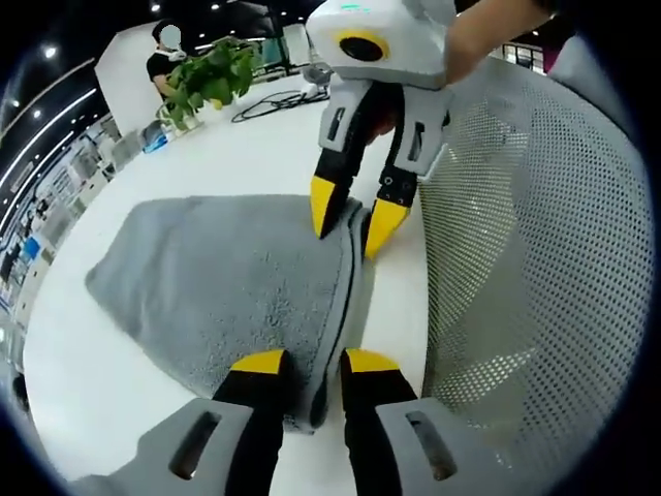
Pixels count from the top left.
the spot at pixel (423, 137) z distance from camera (millimeters) = 117
the spot at pixel (441, 278) camera depth (millimeters) = 151
the grey towel @ (238, 284) z-depth (millimeters) = 151
larger camera distance the spot at pixel (319, 428) or the spot at pixel (149, 314) = spot at pixel (149, 314)
measured depth of the spot at pixel (172, 175) (millimeters) = 361
estimated depth of the spot at pixel (251, 236) (millimeters) = 179
the spot at pixel (215, 132) depth (from camera) (millimeters) = 496
spatial distance the grey towel @ (238, 284) to the spot at pixel (319, 428) (millimeters) = 113
